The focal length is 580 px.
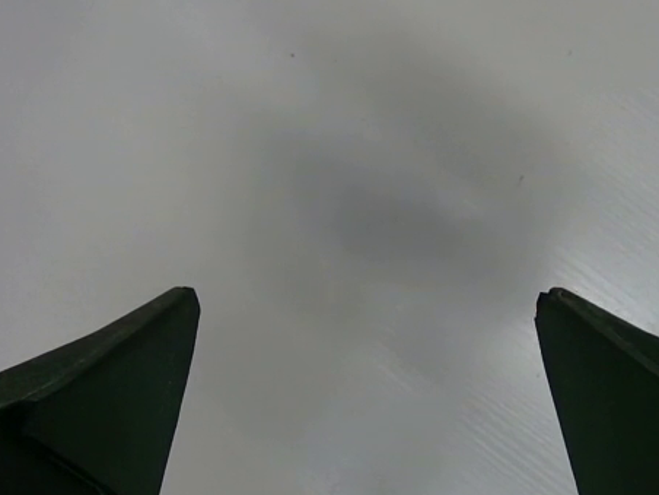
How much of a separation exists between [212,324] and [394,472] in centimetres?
13.3

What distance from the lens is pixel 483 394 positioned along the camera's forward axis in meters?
0.30

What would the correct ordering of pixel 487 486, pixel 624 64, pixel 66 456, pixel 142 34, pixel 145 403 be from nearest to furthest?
pixel 66 456, pixel 145 403, pixel 624 64, pixel 487 486, pixel 142 34

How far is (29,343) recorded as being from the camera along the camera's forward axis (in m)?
0.38

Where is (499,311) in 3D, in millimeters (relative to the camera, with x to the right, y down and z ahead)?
(90, 34, 300)

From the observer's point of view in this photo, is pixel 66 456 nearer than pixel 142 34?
Yes

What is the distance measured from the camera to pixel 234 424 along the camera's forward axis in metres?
0.34

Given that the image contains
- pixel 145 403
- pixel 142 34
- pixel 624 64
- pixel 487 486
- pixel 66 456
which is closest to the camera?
pixel 66 456

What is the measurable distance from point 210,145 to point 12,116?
0.452 ft

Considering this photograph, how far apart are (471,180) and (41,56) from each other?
0.28 metres

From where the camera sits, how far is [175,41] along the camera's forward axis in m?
0.34

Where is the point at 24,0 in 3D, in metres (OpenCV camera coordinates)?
(-0.192, -0.155, 0.367)

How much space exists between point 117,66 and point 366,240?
186 millimetres

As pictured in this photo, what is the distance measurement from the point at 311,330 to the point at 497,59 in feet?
0.59

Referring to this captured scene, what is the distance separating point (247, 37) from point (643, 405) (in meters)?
0.30

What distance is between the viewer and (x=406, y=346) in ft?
1.03

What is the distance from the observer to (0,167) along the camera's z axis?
1.238 ft

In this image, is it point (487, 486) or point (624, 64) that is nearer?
point (624, 64)

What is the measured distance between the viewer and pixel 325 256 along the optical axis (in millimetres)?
324

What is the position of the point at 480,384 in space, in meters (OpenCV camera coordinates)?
(0.081, 0.073, 0.305)

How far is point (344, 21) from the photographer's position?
0.31 metres

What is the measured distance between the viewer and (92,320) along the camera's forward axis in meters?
0.37

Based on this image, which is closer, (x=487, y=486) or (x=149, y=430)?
(x=149, y=430)
